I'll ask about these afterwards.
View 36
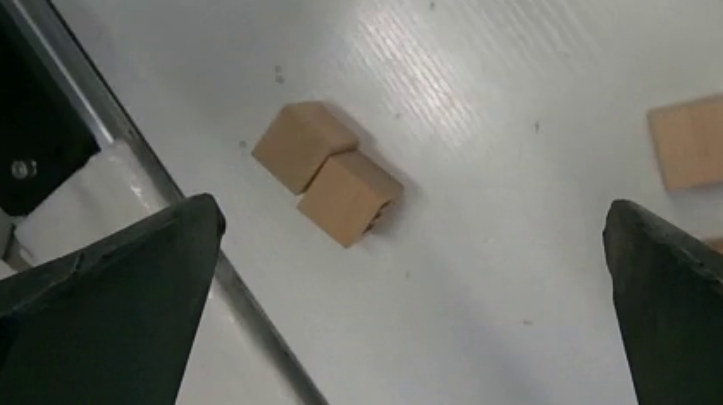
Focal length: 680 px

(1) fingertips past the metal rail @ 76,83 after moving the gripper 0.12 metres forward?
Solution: No
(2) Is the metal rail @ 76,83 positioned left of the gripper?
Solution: Yes
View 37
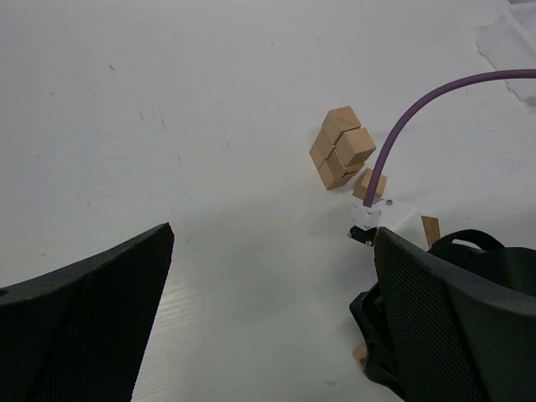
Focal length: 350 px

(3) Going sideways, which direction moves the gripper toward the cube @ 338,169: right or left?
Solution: Right
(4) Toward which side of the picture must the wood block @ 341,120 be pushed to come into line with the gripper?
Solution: Left
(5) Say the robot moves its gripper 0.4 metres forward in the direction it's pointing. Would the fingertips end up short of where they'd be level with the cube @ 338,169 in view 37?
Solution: No
